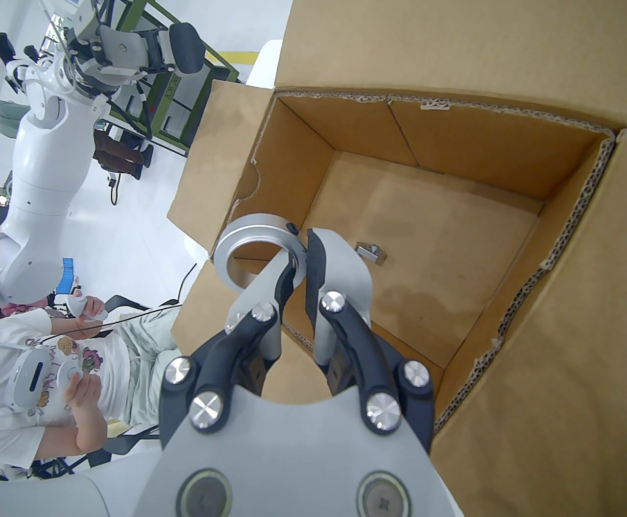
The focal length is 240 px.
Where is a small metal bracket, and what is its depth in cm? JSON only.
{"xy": [371, 252], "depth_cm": 32.7}
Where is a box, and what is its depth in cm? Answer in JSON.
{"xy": [451, 135], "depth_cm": 19.7}
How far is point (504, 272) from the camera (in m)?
0.252
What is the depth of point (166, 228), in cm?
199.8
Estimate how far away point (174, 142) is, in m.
1.493
